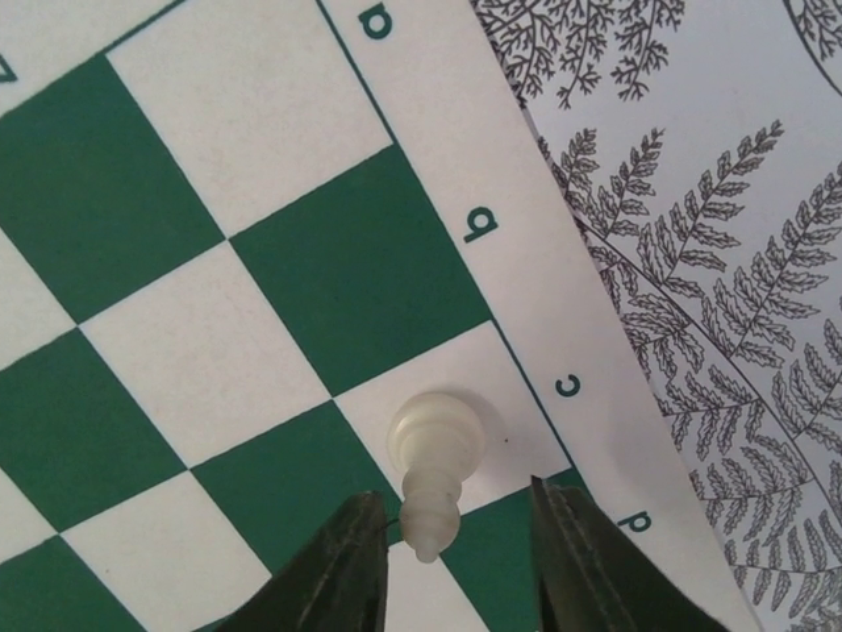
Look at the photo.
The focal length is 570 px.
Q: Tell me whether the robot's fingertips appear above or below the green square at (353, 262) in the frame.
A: Below.
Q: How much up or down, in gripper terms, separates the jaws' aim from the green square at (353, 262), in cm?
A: Up: 4 cm.
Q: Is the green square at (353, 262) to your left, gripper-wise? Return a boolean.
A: True
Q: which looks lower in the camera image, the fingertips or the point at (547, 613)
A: The point at (547, 613).
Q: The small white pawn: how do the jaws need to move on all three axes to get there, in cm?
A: Left: 1 cm, up: 0 cm, forward: 2 cm.
